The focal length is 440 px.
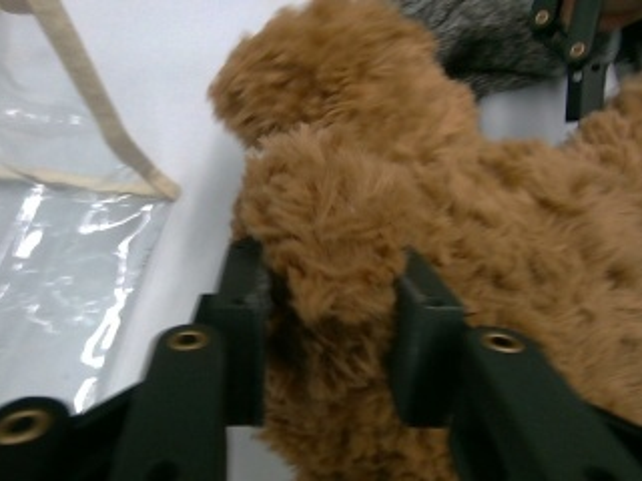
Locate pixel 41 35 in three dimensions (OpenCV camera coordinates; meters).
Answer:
(-0.230, -0.170, 0.336)

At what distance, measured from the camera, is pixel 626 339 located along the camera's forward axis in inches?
4.50

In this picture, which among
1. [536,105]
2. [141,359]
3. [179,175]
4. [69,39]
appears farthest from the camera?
[536,105]

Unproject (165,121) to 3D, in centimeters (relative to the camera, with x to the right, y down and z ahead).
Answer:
(-10.9, -8.4, 29.6)

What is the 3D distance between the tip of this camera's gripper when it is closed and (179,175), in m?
0.193

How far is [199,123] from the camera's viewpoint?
0.970ft

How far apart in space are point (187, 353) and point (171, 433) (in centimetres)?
1.6

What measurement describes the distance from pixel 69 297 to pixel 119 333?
40 mm

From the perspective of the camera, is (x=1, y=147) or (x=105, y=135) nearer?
(x=105, y=135)

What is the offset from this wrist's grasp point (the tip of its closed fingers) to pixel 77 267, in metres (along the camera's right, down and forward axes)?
(-0.144, 0.009, 0.133)

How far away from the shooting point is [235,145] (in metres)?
0.287

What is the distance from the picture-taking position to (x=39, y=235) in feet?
0.838

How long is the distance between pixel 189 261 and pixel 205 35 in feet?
0.636

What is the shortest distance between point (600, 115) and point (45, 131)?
326 mm

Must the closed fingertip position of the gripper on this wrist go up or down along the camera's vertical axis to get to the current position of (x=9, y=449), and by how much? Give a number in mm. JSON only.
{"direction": "down", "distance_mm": 17}

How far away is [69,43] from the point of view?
0.149 metres

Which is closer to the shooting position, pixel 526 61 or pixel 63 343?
pixel 63 343

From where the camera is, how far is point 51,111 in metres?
0.299

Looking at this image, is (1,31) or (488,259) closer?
(488,259)

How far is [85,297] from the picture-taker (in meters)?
0.239

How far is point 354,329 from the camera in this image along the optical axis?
0.284 ft

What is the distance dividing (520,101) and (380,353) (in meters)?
0.275

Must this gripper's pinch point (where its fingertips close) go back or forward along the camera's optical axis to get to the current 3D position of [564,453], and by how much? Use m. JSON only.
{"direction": "back", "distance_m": 0.066}

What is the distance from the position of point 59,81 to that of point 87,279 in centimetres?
17.2

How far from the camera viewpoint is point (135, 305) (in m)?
0.238

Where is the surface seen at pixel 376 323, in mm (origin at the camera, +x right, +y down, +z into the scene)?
(10, 16, 85)

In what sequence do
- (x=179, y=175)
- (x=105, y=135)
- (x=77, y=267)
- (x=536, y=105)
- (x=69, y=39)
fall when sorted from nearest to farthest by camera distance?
(x=69, y=39), (x=105, y=135), (x=77, y=267), (x=179, y=175), (x=536, y=105)
